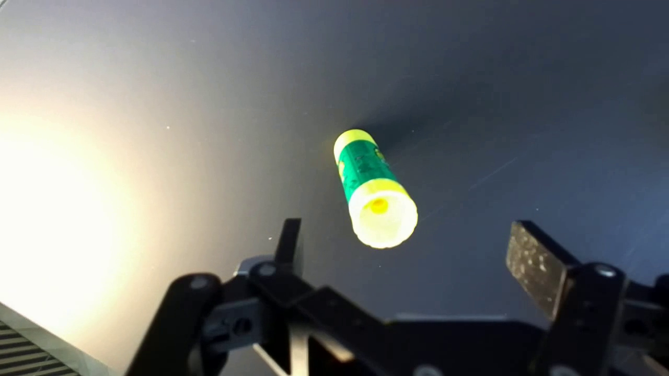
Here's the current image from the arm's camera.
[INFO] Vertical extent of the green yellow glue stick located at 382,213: 116 mm.
